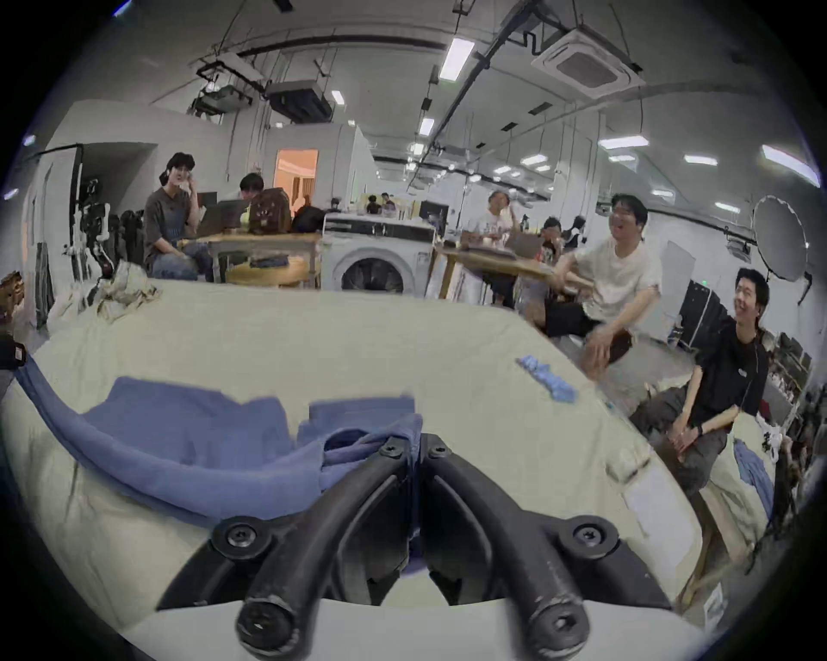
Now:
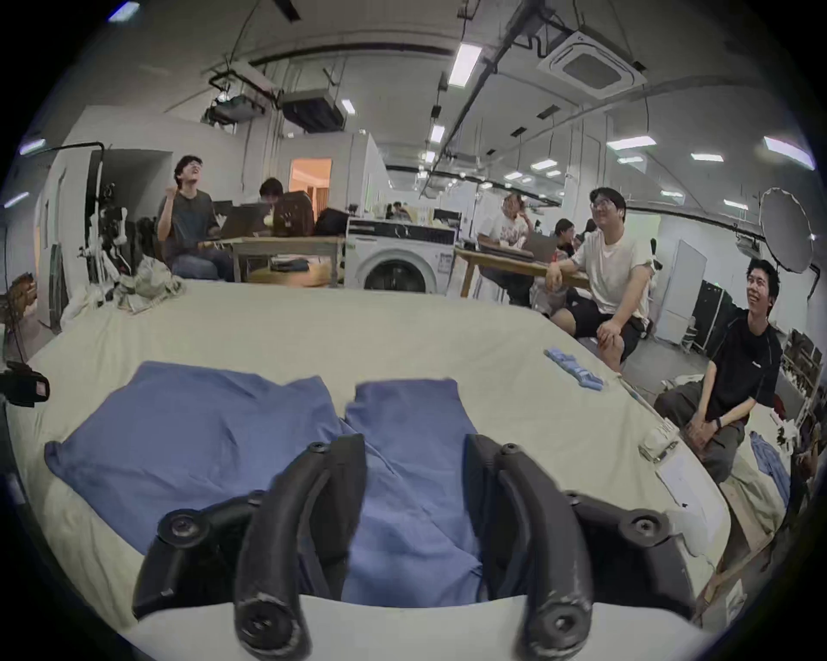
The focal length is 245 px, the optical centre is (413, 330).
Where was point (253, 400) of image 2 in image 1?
[215, 419]
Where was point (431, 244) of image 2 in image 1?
[409, 242]
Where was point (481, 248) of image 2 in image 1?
[462, 246]
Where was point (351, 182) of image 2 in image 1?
[337, 173]
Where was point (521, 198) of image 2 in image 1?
[508, 193]
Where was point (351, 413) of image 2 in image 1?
[303, 433]
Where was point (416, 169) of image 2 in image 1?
[405, 161]
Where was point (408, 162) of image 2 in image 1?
[396, 154]
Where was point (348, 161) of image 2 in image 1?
[335, 152]
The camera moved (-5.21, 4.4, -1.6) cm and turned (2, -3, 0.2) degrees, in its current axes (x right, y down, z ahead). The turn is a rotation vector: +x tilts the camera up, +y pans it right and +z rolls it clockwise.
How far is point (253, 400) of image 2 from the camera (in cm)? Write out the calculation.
Same point in image 1: (215, 419)
Lens distortion: too large to triangulate
Depth ≈ 31.4 cm
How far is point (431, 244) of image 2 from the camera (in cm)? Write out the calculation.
Same point in image 1: (409, 242)
Lens distortion: small
With the camera's turn undone = (409, 242) rotated by (-2, 3, -0.2) degrees = (422, 251)
Shift in x = 422 − 431 = -9 px, too small to triangulate
Depth ≈ 123.9 cm
